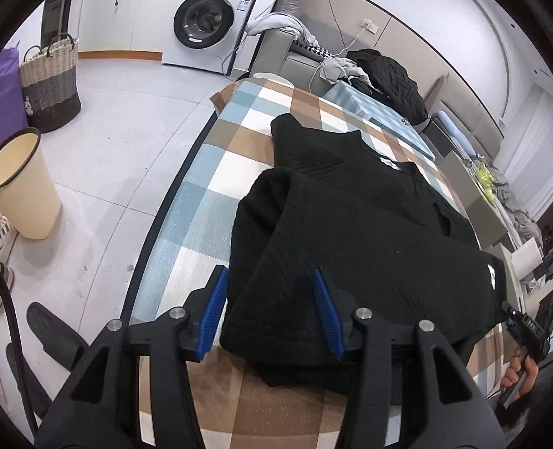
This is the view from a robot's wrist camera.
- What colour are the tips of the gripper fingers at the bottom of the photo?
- The gripper's fingertips are blue.
- The spot at 123,252 and the dark jacket at 390,82: which one is nearer to the camera?
- the spot at 123,252
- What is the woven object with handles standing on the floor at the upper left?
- A woven basket
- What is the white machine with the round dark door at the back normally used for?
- Washing or drying laundry
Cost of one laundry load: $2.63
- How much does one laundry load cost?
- One laundry load costs $2.63.
